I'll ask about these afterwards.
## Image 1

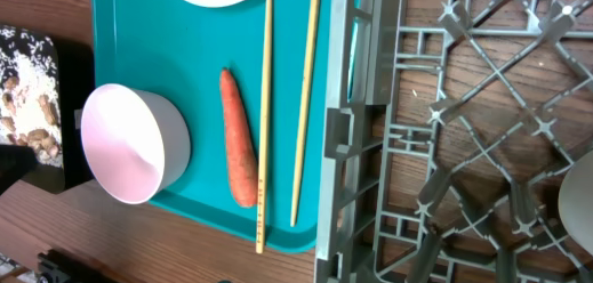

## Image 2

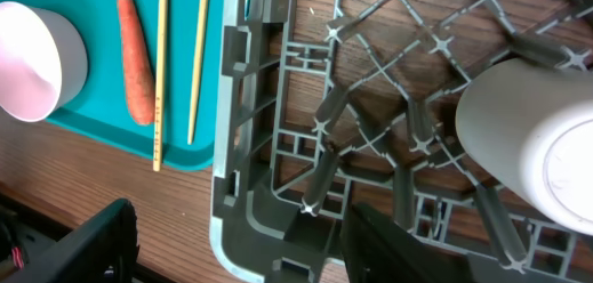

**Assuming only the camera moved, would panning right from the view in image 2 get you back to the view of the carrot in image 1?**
no

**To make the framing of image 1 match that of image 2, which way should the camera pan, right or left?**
right

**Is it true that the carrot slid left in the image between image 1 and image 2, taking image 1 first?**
yes

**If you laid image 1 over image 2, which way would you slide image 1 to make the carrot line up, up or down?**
up

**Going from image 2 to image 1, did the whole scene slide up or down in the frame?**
down

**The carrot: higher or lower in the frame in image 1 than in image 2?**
lower

